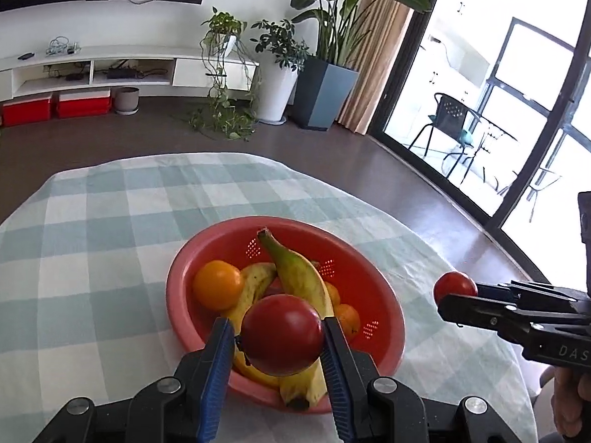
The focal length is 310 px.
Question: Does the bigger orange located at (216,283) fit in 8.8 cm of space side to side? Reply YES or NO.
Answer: YES

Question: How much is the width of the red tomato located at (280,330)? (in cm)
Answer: ~3.0 cm

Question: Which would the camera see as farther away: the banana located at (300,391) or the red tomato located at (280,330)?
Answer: the banana

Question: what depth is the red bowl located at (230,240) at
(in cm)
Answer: ~28.4 cm

